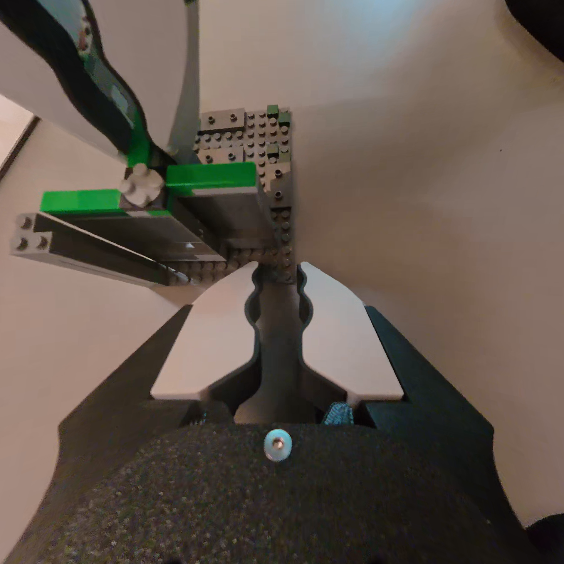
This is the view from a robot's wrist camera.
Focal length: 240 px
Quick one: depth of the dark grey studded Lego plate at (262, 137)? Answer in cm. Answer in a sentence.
The z-distance from the camera to the dark grey studded Lego plate at (262, 137) is 17 cm.

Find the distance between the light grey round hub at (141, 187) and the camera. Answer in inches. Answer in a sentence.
The light grey round hub at (141, 187) appears at a camera distance of 3 in.

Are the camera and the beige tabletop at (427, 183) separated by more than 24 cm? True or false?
false

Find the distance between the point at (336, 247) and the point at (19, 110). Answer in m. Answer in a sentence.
The estimated distance from the point at (19, 110) to the point at (336, 247) is 0.29 m.

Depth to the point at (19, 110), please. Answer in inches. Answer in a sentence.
The distance from the camera to the point at (19, 110) is 8 in.

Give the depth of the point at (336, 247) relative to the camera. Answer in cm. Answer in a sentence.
The estimated depth of the point at (336, 247) from the camera is 15 cm.

